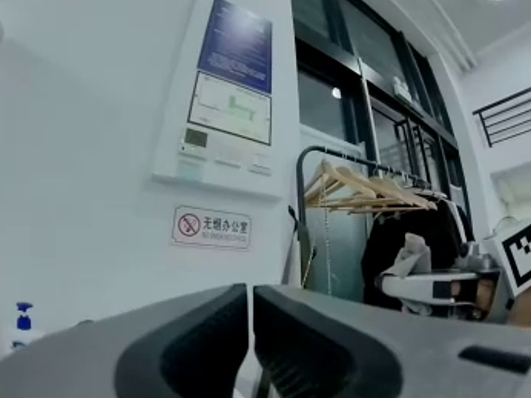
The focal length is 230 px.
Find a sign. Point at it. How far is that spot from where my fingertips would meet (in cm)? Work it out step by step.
Where the fingertips would meet: pixel (264, 279), depth ≈ 11.0 cm
Sign: pixel (195, 226), depth ≈ 66.5 cm
Forward = object depth - fingertip depth = 66.5 - 11.0 = 55.5 cm
Right of the fingertips ≈ -16.5 cm
Down from the fingertips ≈ 10.4 cm
Total distance = √(forward² + right² + down²) = √(55.5² + (-16.5)² + 10.4²) = 58.8 cm
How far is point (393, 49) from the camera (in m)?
3.588
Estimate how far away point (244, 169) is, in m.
0.739
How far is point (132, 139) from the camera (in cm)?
64.1
